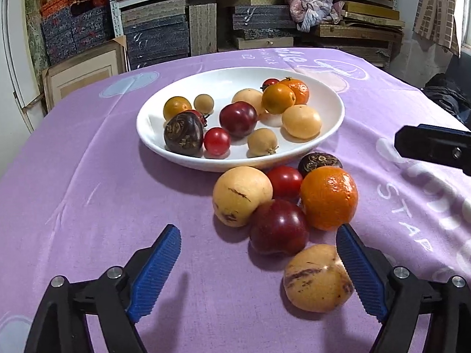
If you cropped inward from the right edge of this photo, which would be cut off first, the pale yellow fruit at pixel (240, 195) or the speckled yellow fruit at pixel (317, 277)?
the speckled yellow fruit

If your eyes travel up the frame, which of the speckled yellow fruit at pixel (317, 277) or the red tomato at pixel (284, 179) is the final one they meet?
the red tomato

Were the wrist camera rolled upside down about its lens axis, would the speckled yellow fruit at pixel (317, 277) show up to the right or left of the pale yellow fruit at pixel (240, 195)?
left

